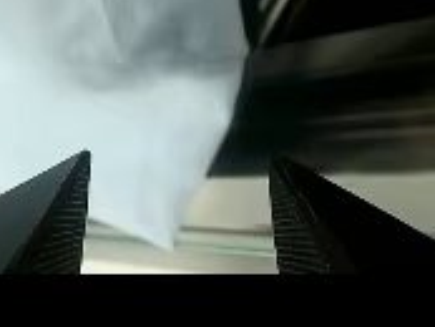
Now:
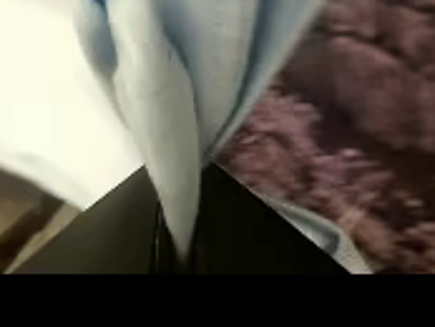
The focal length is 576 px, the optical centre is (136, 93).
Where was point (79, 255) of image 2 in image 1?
on the gripper
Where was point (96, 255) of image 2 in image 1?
on the gripper
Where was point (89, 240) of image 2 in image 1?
on the gripper
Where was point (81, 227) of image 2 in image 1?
on the gripper
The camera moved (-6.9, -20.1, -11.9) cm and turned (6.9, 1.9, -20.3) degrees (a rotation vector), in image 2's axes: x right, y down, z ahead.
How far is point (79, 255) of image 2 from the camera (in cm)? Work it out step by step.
In image 1: it moves with the camera, so can't triangulate
Estimated depth ≈ 10.8 cm
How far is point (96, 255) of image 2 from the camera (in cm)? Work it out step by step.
In image 1: it moves with the camera, so can't triangulate
Estimated depth ≈ 10.8 cm
